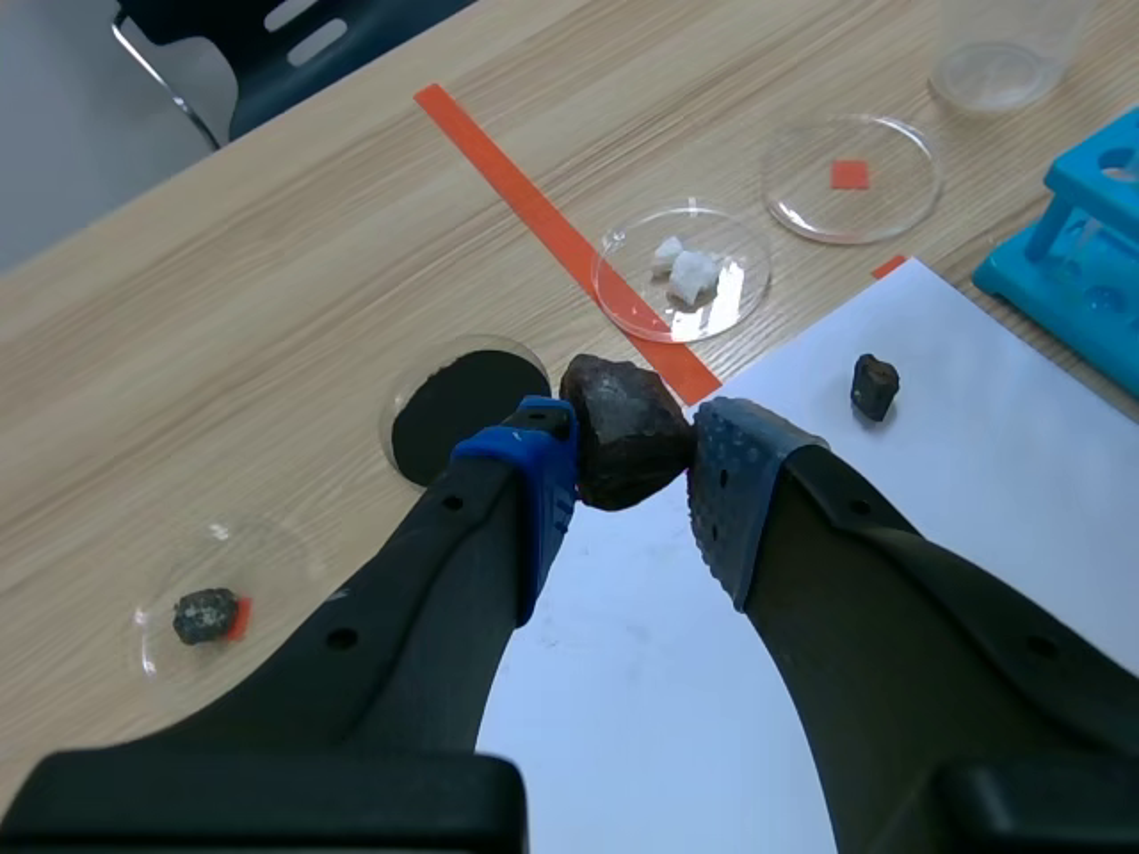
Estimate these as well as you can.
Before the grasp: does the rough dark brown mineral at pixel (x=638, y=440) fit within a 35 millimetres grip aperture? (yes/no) yes
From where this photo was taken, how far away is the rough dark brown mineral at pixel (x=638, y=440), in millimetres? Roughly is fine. 137
